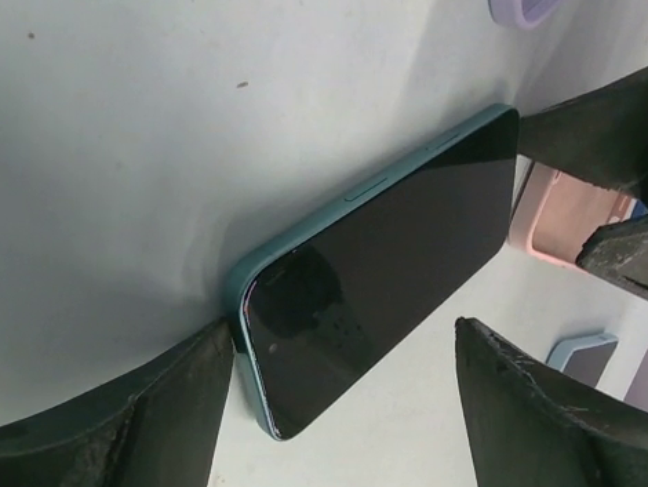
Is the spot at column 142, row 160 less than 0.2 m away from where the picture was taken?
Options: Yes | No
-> Yes
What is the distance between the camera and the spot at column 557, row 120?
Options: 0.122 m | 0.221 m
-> 0.221 m
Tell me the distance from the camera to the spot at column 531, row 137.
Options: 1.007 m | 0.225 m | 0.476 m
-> 0.225 m
